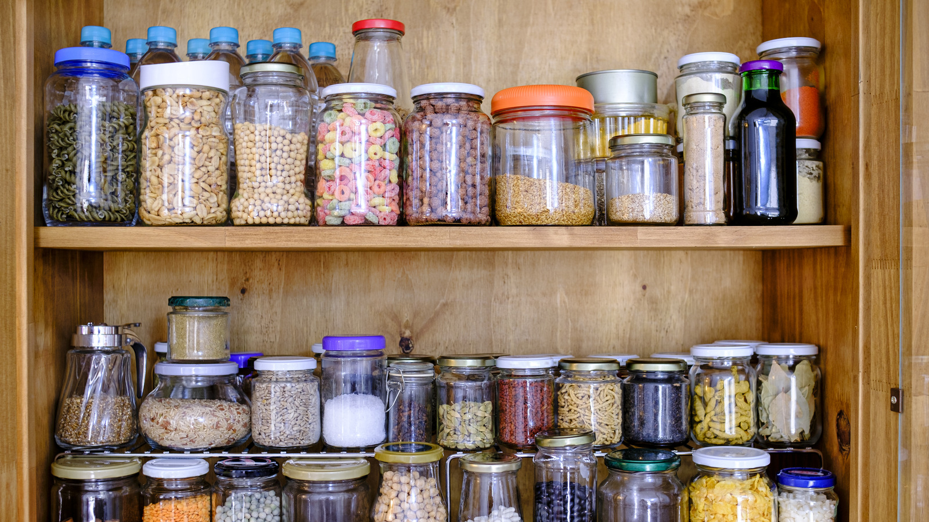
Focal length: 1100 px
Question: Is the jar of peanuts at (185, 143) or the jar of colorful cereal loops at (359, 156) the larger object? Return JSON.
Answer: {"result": "jar of peanuts"}

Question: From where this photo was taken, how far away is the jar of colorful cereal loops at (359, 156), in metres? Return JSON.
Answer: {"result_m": 1.141}

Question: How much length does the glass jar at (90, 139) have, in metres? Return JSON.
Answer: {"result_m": 0.186}

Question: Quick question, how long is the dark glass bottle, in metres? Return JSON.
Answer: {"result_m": 0.176}

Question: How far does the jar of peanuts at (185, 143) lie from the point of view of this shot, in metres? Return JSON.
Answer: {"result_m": 1.143}

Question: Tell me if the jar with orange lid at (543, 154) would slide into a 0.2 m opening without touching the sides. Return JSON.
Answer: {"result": true}

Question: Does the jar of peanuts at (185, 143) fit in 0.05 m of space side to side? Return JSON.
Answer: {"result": false}

